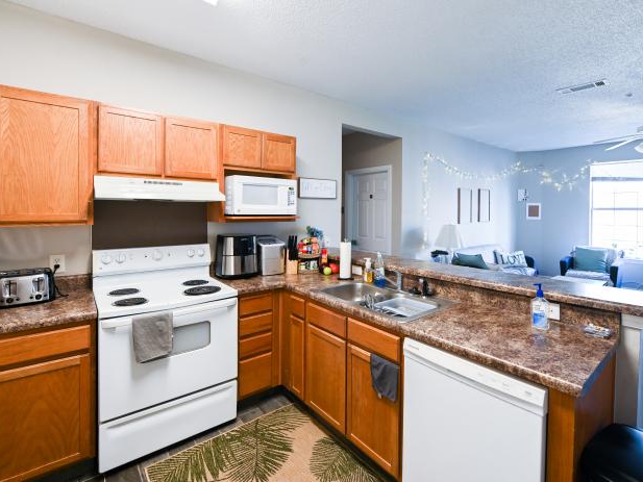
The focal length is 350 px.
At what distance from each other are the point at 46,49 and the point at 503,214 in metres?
7.10

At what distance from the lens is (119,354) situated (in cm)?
193

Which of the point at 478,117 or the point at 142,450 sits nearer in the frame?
the point at 142,450

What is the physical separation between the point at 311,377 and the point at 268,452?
0.49 metres

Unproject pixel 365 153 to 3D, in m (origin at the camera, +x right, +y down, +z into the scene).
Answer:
(0.67, -1.31, 5.19)

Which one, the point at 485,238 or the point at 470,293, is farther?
the point at 485,238

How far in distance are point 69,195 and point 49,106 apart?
50cm

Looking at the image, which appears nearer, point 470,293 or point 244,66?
point 470,293

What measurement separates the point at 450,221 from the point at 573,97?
8.03 feet

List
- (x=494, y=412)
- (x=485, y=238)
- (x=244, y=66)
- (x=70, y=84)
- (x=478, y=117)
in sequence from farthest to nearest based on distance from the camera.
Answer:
(x=485, y=238)
(x=478, y=117)
(x=244, y=66)
(x=70, y=84)
(x=494, y=412)

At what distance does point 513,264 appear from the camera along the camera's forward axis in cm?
597

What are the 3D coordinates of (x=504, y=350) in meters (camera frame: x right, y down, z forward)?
(0.72, 0.43, 1.31)

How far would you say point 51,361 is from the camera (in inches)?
71.7

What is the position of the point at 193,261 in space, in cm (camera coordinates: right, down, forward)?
(-99, 16, 280)

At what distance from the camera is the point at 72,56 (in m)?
2.45

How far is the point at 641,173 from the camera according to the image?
5656 mm

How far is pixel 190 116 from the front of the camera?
290 cm

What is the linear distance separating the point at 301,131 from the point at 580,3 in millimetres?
2385

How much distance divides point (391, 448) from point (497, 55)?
2904 millimetres

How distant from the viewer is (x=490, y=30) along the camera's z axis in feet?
7.65

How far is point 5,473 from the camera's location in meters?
1.76

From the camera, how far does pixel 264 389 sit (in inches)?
102

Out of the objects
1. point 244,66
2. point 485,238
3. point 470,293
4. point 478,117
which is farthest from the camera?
point 485,238
